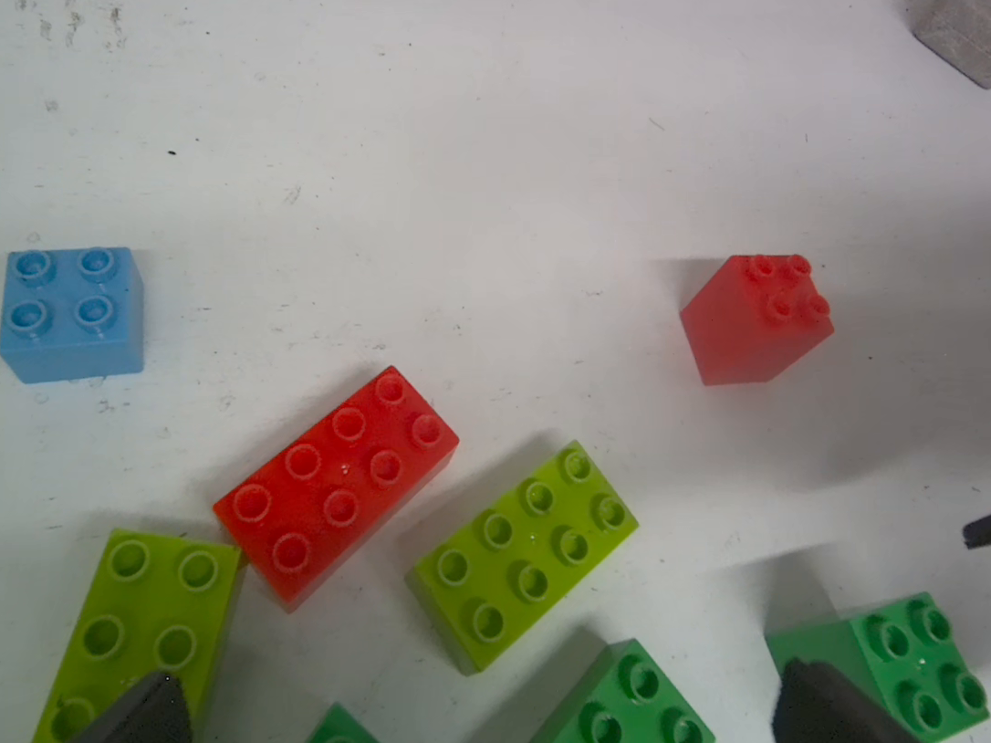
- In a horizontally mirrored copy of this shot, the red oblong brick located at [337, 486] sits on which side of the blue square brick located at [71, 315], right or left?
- left
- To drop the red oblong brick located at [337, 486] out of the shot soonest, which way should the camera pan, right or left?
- right
